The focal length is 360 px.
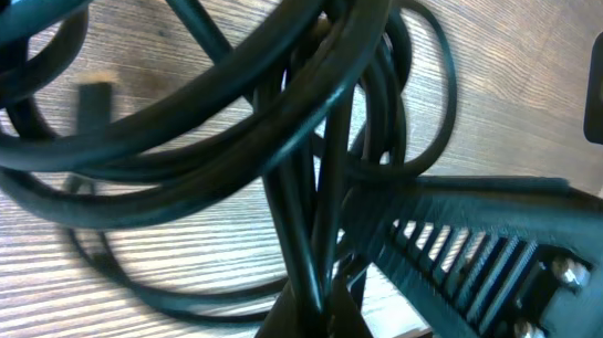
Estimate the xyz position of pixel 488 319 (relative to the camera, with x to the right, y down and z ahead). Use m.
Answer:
(0.053, 0.043, 0.098)

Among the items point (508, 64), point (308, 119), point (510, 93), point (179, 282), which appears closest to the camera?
point (308, 119)

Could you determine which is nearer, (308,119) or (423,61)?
(308,119)

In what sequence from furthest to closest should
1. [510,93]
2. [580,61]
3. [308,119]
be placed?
[580,61] → [510,93] → [308,119]

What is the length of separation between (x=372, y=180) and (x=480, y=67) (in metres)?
0.267

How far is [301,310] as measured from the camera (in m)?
0.074

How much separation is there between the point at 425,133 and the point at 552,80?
0.204 m

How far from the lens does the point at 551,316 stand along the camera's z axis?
91mm

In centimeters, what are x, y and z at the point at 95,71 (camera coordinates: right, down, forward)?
(-9.5, -4.5, 16.9)

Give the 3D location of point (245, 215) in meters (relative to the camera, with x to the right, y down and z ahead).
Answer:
(-0.039, 0.032, 0.250)

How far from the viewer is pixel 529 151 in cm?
43.8

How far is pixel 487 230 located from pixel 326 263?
1.86 inches

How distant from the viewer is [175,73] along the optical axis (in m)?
0.187

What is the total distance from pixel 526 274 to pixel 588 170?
0.654 meters

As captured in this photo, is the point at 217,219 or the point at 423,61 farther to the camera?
the point at 423,61

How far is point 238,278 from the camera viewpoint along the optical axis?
0.893ft

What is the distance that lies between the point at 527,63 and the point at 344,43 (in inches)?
14.17

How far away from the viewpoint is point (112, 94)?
177 millimetres

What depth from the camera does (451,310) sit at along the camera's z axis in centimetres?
10.1

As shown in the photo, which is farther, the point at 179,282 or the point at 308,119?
the point at 179,282

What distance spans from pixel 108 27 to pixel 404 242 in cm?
15.7

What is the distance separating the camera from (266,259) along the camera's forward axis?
27.8cm

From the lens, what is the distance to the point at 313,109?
7.7 cm
